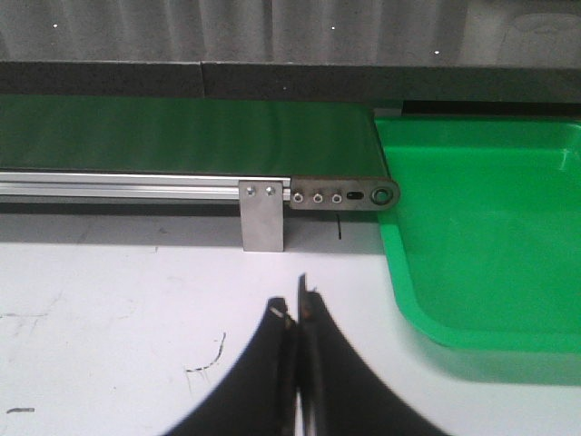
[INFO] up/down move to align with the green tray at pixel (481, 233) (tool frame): 89 mm down
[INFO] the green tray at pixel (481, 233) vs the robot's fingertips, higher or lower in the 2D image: higher
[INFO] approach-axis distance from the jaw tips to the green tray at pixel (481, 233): 265 mm
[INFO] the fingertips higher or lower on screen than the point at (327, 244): lower
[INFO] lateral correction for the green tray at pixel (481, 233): right
